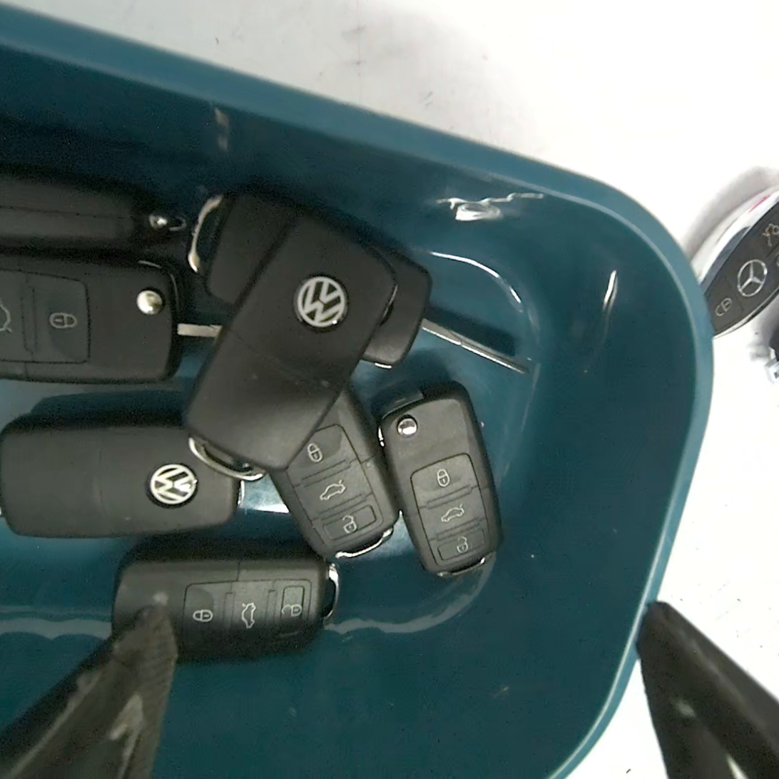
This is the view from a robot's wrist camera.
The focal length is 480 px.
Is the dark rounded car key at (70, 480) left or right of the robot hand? Easy: left.
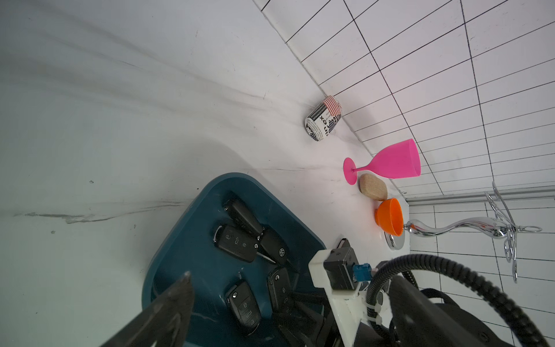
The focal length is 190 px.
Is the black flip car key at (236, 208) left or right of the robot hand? Easy: left.
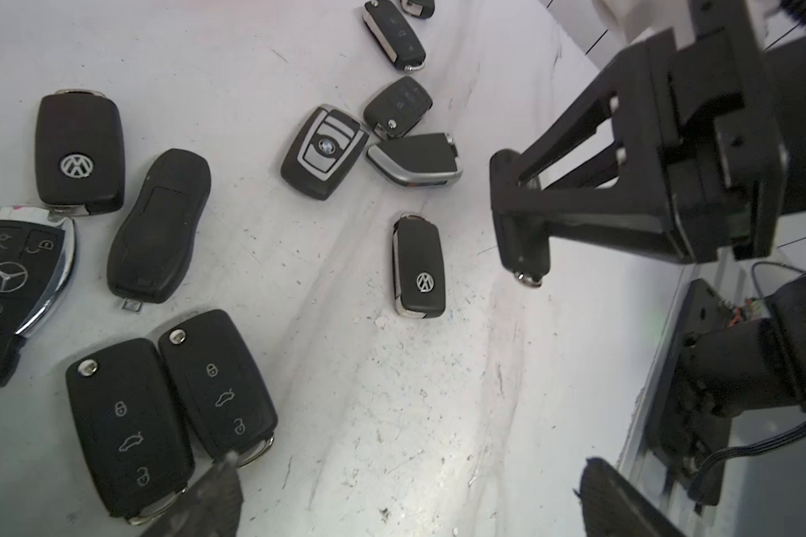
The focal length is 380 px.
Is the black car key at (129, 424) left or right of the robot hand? Easy: left.
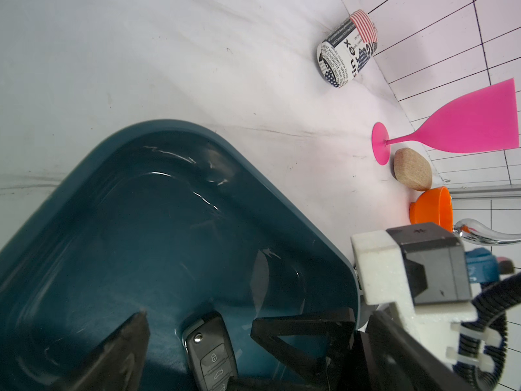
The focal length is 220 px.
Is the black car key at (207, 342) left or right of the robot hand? Easy: left.
